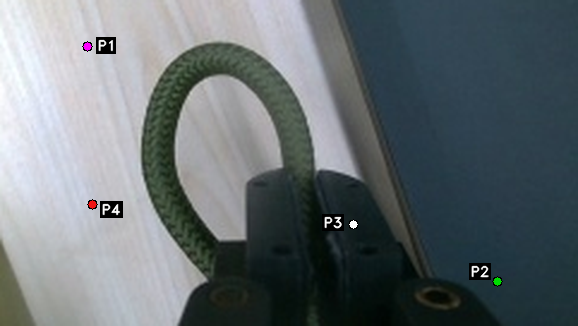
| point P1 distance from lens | 166 millimetres |
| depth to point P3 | 87 millimetres |
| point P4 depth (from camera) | 171 millimetres |
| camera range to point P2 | 168 millimetres |
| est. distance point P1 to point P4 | 52 millimetres |
